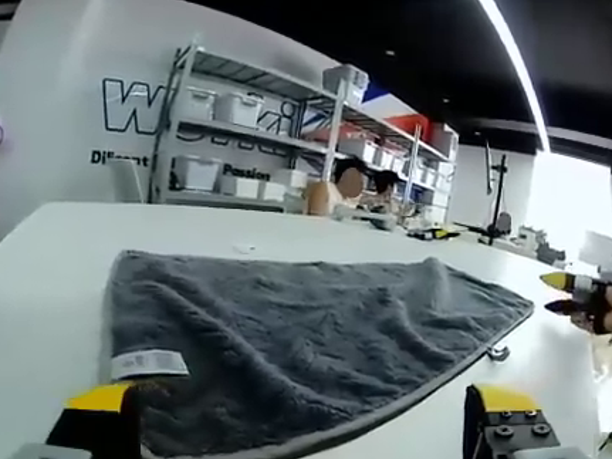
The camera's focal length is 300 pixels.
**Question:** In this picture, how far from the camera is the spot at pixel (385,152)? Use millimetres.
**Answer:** About 3466 millimetres.

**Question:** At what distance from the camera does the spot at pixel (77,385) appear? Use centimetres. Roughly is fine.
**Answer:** About 13 centimetres.

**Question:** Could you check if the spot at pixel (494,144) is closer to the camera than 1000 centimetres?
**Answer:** Yes.

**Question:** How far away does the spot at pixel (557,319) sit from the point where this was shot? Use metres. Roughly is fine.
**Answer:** About 0.40 metres.

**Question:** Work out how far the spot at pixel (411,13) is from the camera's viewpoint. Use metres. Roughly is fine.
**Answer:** About 2.24 metres.

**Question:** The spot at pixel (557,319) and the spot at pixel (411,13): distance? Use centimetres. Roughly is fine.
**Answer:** About 300 centimetres.

